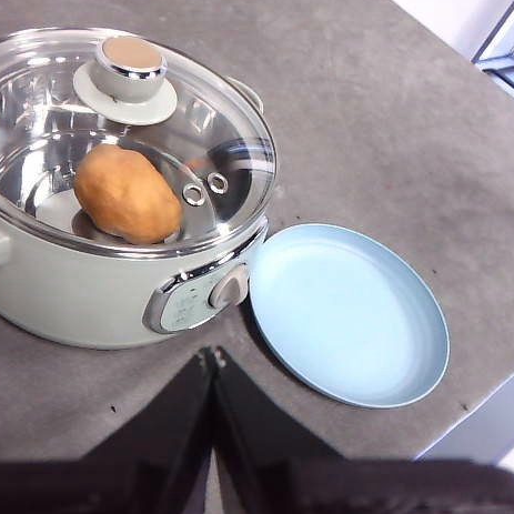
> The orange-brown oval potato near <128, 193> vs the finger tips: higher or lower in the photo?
In the photo, the orange-brown oval potato near <128, 193> appears higher than the finger tips.
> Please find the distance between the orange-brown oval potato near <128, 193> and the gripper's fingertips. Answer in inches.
The orange-brown oval potato near <128, 193> is 10.4 in away.
